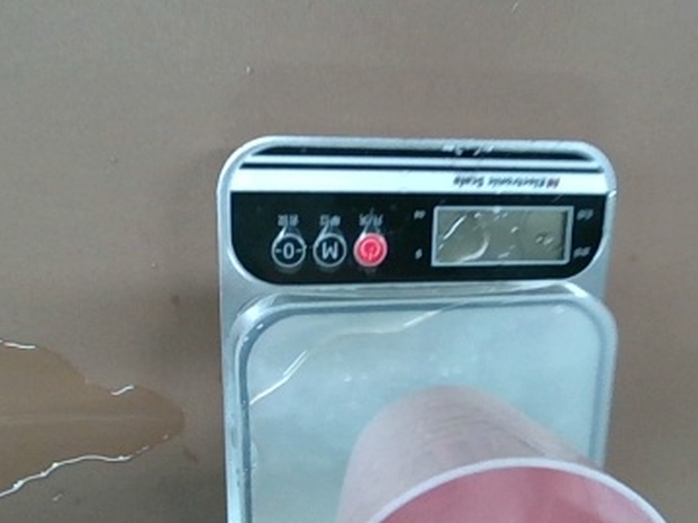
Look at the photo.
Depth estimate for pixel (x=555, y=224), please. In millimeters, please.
286 millimeters or so.
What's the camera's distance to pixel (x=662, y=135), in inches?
It's roughly 12.1 inches from the lens.
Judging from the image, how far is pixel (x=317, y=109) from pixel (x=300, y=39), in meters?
That's roughly 0.024 meters.
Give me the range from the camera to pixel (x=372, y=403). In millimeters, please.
266 millimeters from the camera.
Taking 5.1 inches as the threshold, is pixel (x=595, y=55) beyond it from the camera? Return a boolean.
true
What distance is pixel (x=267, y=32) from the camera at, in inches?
It's 10.6 inches away.
